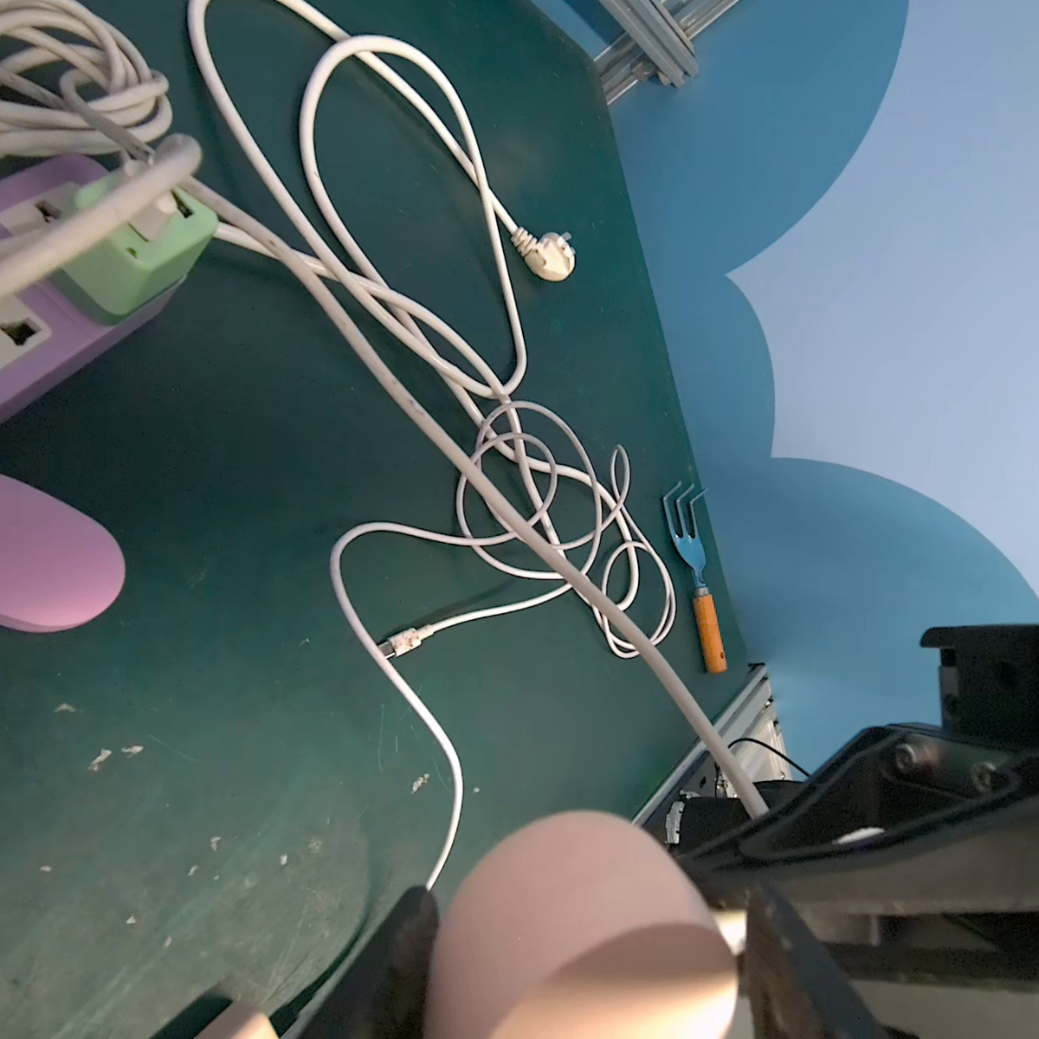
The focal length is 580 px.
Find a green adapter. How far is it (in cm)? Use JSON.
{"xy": [129, 268], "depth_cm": 18.9}
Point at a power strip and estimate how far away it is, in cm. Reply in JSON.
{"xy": [13, 348], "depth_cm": 19.1}
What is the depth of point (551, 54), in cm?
57.4
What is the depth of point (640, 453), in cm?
58.9
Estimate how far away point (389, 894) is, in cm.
29.7
